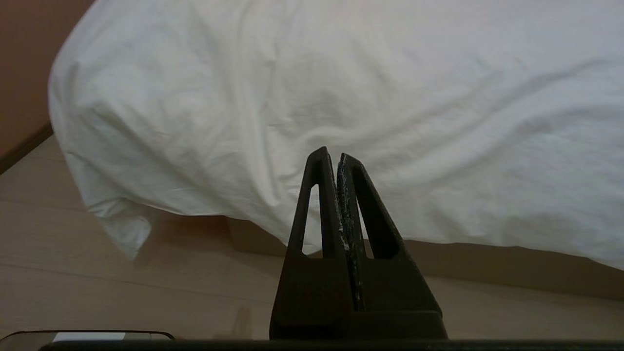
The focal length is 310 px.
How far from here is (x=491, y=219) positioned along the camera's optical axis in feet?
1.39

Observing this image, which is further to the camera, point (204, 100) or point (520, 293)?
point (520, 293)

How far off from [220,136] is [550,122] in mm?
404

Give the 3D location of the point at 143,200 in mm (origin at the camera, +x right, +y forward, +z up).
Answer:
(-287, 533, -39)

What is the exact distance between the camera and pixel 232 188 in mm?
438

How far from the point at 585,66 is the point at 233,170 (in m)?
0.44

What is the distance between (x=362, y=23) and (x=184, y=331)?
0.71m

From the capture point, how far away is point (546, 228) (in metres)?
0.41

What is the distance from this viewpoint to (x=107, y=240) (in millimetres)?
869

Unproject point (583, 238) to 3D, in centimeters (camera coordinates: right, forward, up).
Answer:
(35.3, 41.1, -8.0)

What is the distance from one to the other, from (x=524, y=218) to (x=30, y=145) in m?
1.49

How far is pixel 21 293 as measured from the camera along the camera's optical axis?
0.76 meters

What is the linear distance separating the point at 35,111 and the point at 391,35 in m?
1.34

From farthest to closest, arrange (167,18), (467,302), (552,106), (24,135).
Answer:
(24,135), (467,302), (167,18), (552,106)

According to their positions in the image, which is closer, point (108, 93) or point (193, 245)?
point (108, 93)

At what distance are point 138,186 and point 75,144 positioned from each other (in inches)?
4.09

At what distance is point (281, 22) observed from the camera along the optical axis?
1.397ft

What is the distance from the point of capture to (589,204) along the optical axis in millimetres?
386

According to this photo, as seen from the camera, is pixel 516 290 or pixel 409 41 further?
pixel 516 290

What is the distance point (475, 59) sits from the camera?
1.261ft

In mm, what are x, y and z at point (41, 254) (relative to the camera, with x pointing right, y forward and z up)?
(-722, 837, -206)

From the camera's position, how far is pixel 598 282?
28.57 inches

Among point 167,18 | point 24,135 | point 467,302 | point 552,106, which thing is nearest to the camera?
point 552,106
